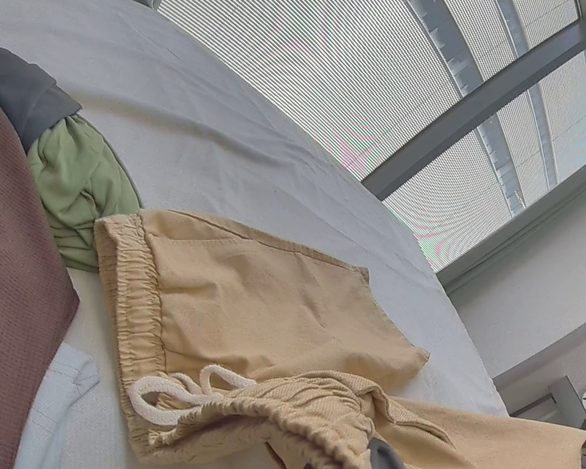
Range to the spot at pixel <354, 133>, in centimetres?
137.6
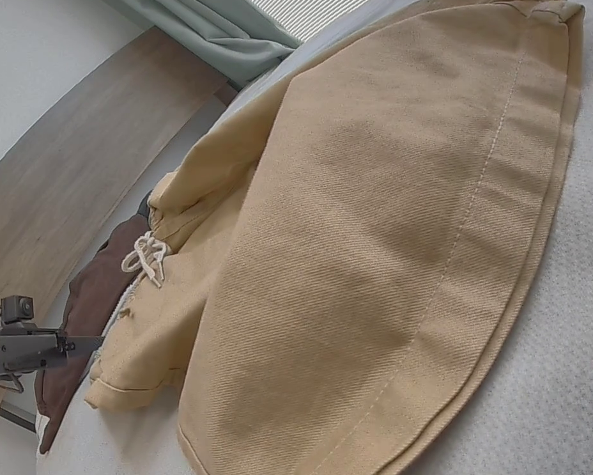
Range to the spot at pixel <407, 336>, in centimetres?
10.5
